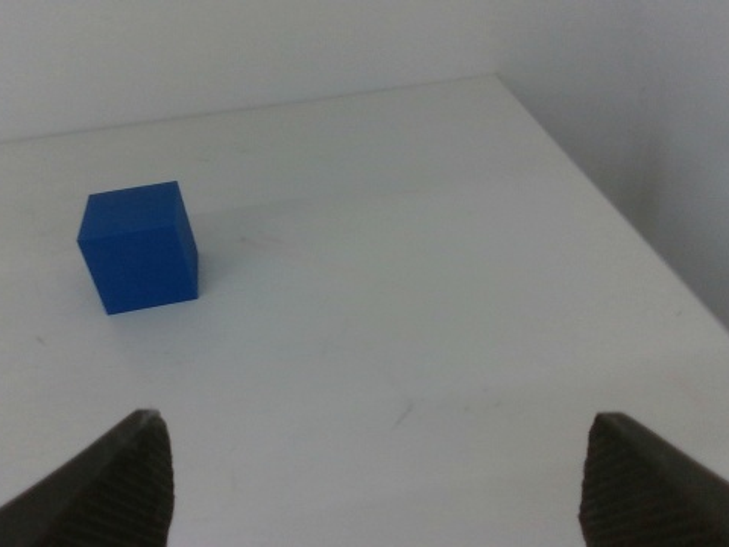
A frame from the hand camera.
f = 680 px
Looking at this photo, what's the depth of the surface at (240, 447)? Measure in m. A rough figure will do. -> 0.30
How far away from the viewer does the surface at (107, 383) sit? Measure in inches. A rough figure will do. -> 13
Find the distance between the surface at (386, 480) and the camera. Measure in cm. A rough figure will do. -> 28
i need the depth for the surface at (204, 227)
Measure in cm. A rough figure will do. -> 45
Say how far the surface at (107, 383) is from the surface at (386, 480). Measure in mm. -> 151
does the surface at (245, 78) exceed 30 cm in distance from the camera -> yep
